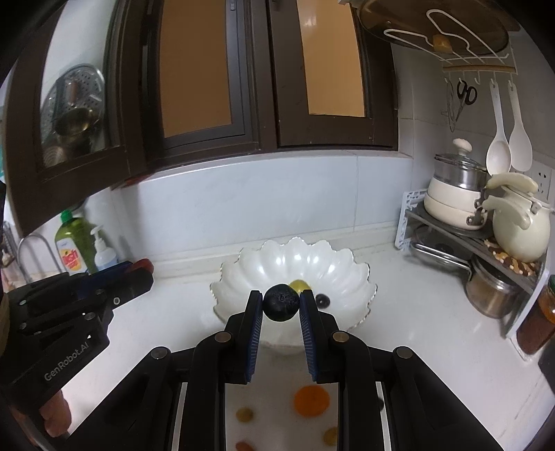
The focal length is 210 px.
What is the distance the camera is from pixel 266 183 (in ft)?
1.468

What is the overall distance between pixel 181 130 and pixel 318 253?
0.481 m

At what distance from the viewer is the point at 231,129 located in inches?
20.00

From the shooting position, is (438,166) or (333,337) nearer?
(333,337)

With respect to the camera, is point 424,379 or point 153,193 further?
point 153,193

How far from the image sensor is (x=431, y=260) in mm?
475

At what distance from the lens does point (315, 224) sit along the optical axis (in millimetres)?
516

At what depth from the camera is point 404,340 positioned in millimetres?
287

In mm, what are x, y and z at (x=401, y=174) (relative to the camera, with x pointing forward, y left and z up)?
(492, -324, 172)

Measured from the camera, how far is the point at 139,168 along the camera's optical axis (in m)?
0.381

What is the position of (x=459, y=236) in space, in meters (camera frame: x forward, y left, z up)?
(0.322, -0.363, 0.005)

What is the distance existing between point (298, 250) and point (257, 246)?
104 millimetres

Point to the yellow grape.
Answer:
[300,285]

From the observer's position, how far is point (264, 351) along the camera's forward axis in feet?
1.005

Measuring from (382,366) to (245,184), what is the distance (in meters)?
0.427

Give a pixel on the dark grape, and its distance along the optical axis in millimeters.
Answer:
[323,299], 365 millimeters

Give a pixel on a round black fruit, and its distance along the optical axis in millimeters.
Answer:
(281,302), 116 millimeters

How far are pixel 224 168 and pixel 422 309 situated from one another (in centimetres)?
49.2

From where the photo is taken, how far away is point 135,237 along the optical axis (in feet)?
1.447

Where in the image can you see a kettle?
(520, 229)
